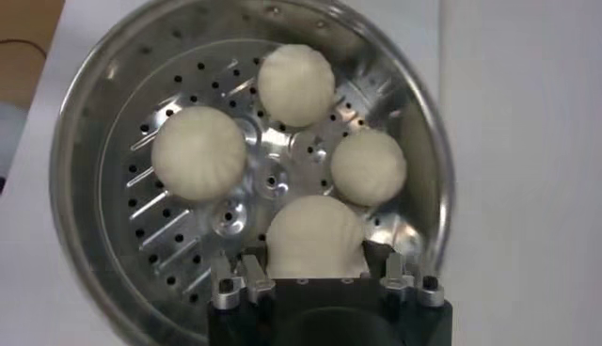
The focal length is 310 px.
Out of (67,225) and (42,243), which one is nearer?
(67,225)

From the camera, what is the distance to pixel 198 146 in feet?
0.756

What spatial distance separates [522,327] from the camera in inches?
14.35

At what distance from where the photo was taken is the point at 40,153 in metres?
0.365

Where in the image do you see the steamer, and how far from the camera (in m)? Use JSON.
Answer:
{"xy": [76, 141], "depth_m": 0.193}

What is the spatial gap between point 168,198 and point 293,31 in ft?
0.615

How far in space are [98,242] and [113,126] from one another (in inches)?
3.60

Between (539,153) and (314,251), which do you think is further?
(539,153)

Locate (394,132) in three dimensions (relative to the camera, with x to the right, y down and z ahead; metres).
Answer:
(0.093, -0.046, 0.321)

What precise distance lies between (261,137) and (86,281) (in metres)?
0.176

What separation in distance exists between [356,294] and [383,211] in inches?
6.79

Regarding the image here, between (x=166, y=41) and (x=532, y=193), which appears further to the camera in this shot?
(x=532, y=193)

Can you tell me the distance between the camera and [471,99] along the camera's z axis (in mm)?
496

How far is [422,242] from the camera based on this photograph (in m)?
0.278

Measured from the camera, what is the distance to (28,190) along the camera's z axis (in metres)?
0.354

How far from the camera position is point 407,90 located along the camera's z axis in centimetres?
29.8

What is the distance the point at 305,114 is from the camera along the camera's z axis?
283mm

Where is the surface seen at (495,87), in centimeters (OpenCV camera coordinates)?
(28.3, -13.2, 46.0)
